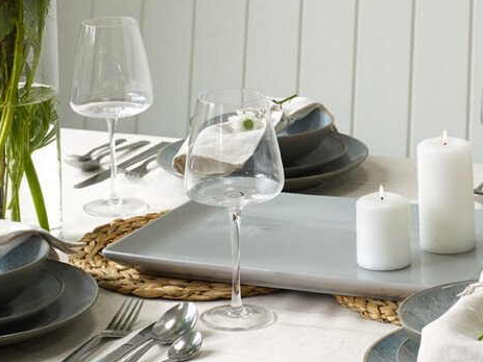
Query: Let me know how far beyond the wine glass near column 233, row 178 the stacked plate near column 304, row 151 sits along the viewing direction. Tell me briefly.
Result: That's about 49 cm.
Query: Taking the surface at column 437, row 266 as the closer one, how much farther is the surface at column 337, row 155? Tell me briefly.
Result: I'd say 37 cm.
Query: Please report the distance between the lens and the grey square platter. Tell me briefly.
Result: 185 cm or so.
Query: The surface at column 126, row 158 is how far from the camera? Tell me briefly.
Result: 225 cm from the camera.
